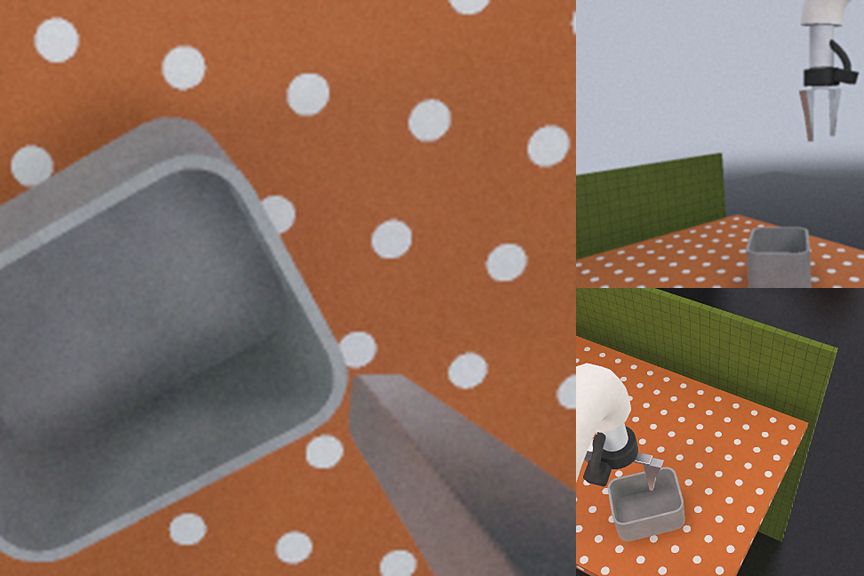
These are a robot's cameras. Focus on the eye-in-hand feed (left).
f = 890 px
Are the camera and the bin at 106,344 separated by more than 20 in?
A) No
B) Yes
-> A) No
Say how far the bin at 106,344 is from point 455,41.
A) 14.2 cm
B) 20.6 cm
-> B) 20.6 cm
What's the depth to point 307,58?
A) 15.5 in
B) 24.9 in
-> A) 15.5 in
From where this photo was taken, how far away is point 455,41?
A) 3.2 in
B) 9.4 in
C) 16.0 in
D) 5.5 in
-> C) 16.0 in
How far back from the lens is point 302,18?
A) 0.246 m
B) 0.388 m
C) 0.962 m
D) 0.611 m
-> B) 0.388 m
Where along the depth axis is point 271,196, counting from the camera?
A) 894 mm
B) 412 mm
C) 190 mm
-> B) 412 mm
